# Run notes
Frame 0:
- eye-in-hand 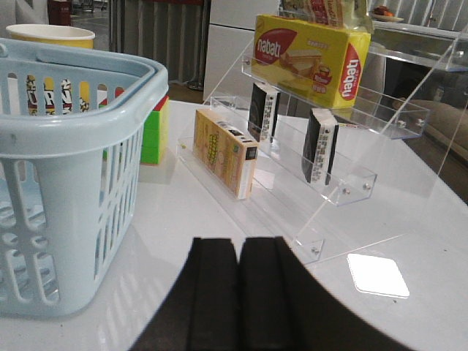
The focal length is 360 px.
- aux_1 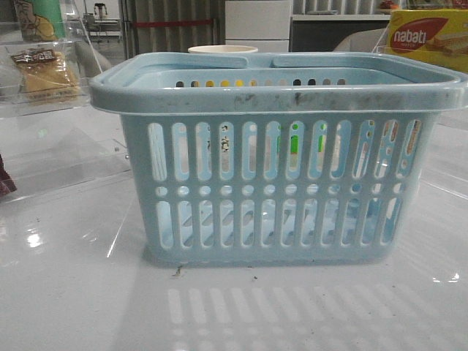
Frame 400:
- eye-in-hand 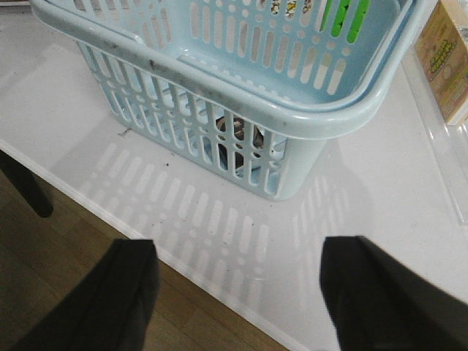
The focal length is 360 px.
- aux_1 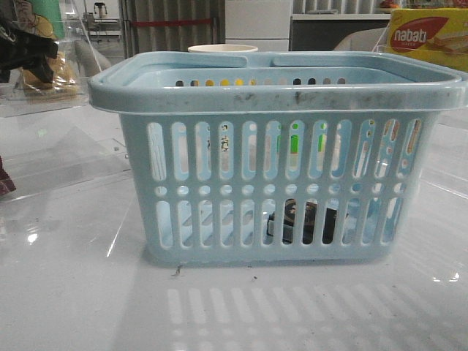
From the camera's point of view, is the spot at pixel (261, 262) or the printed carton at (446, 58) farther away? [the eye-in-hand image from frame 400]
The printed carton at (446, 58)
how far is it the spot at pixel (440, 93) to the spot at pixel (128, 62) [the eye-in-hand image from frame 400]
~412 millimetres
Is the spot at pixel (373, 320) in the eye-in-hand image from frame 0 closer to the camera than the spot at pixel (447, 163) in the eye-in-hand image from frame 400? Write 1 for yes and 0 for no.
1
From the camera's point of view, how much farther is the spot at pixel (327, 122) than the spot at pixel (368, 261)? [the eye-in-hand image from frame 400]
~140 millimetres
